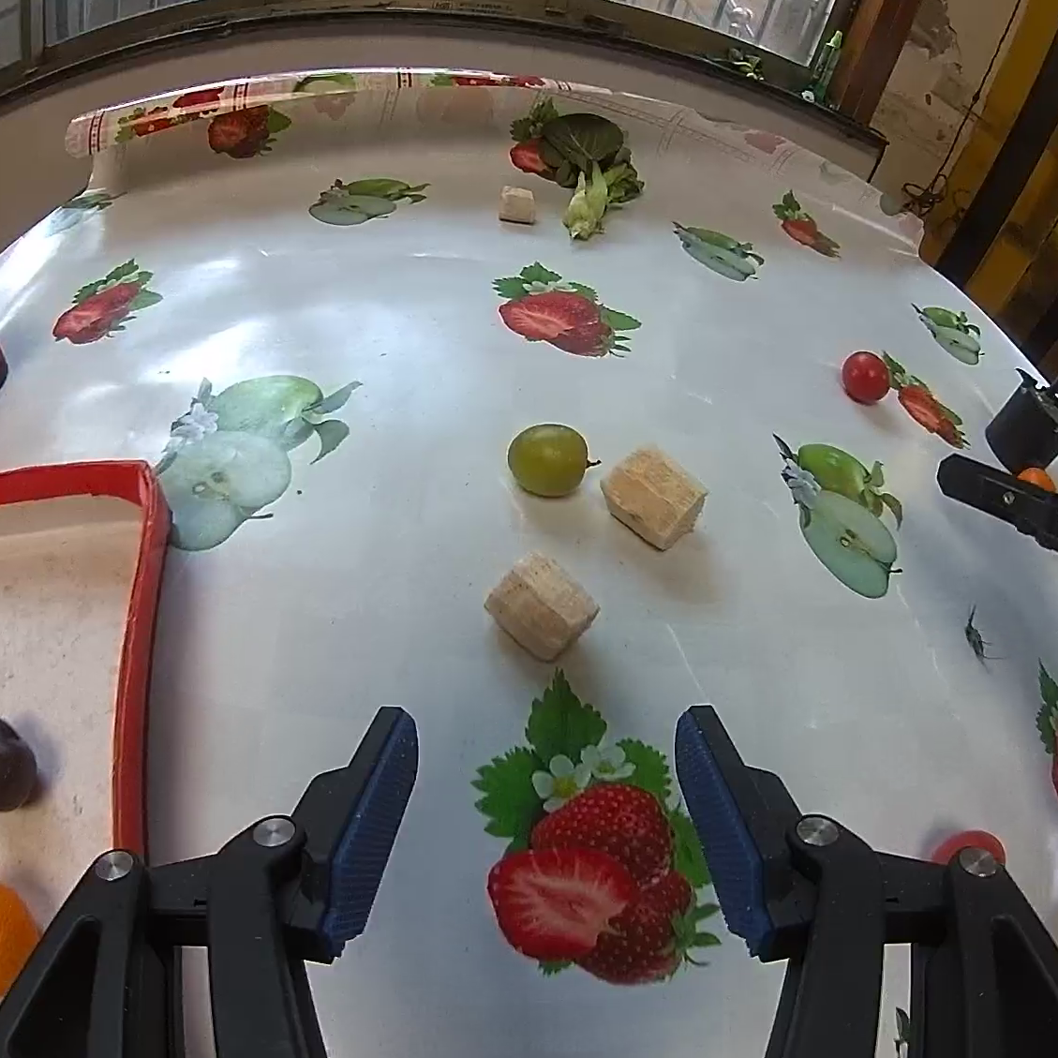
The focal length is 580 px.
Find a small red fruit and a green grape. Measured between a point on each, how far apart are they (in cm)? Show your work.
Small red fruit: pixel (555, 900), depth ≈ 13.8 cm
Green grape: pixel (550, 455), depth ≈ 19.4 cm
Gap across the image ≈ 12.8 cm
Depth gap = 19.4 − 13.8 = 5.6 cm
Straight-line distance = √(gap across the image² + depth gap²) = √(12.8² + 5.6²) = 14.0 cm
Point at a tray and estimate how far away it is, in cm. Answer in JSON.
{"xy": [60, 549], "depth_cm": 15.5}
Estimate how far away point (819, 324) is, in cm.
34.8
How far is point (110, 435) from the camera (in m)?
0.189
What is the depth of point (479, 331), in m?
0.259
